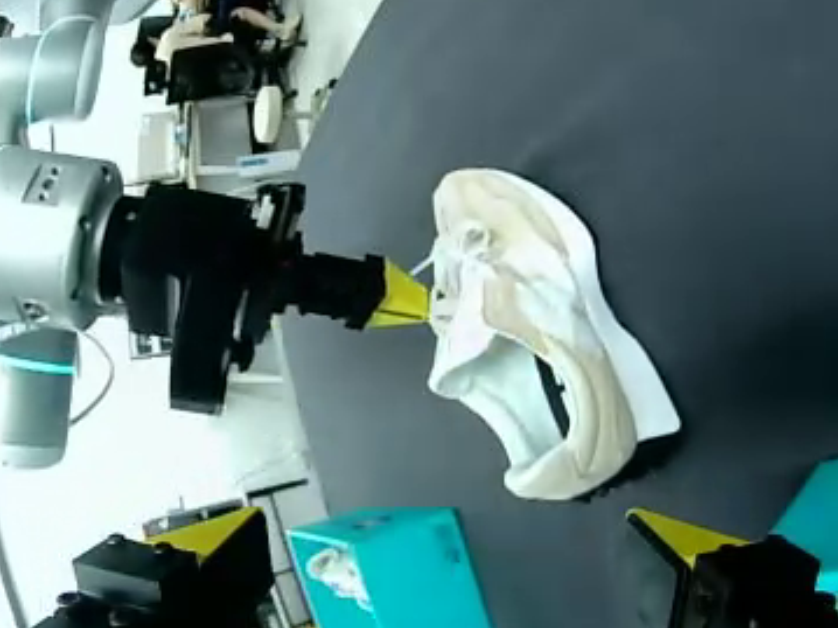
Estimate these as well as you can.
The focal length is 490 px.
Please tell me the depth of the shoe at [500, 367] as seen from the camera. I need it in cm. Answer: approx. 35.6cm
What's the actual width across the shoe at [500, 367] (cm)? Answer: approx. 13.7cm
